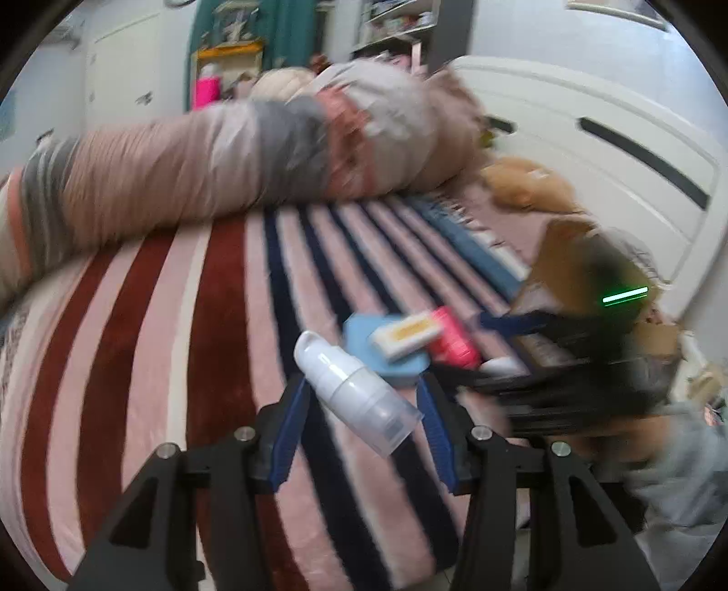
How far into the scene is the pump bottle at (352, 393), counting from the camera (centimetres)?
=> Roughly 10.7 cm from the viewpoint.
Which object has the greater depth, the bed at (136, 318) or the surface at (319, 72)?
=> My answer is the surface at (319, 72).
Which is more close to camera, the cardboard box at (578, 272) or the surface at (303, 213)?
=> The cardboard box at (578, 272) is closer to the camera.
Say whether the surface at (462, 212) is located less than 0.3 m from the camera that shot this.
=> No.
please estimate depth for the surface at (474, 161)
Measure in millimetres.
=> 684 mm or so.
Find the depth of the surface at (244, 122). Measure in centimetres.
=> The surface at (244, 122) sits about 41.7 cm away.
